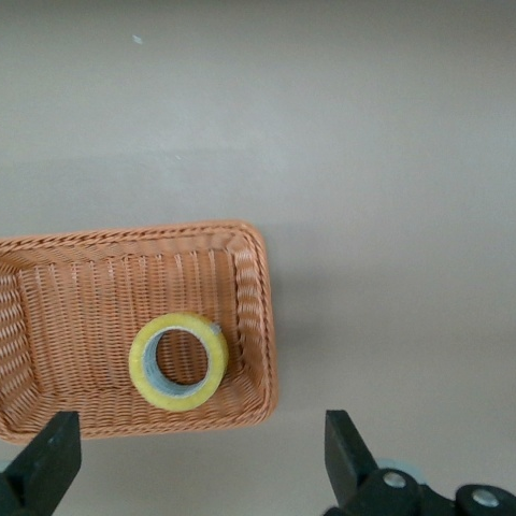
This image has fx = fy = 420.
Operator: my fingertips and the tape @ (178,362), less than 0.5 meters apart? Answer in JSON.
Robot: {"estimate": true}
